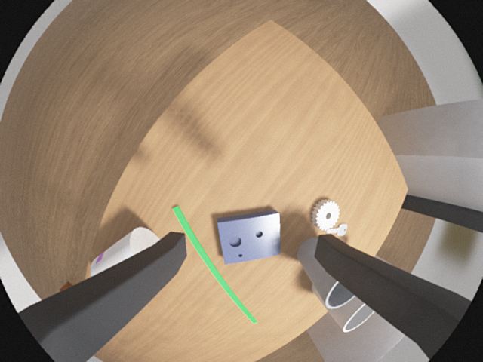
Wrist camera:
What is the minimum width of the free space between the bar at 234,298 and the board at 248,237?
approximately 2 cm

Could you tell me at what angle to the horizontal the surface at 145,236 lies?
approximately 90 degrees

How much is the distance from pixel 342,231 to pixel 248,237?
approximately 17 cm

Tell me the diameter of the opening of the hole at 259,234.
approximately 1 cm

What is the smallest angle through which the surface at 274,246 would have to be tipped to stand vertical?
approximately 90 degrees

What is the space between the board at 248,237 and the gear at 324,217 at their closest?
approximately 6 cm

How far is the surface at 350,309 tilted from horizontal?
approximately 90 degrees

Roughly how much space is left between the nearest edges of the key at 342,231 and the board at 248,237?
approximately 9 cm

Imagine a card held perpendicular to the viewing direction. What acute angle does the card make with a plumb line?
approximately 80 degrees

